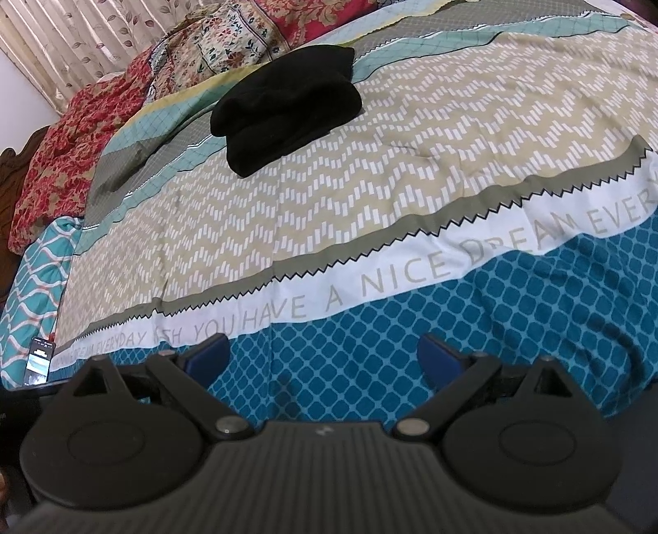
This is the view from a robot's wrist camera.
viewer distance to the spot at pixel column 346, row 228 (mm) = 245
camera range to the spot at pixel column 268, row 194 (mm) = 327
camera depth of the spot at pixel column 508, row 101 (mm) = 217
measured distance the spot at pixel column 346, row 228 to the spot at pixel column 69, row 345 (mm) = 556
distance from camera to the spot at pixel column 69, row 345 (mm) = 418
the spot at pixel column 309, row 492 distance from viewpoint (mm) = 39
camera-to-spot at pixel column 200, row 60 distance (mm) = 542
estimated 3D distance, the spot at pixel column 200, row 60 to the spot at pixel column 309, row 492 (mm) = 758
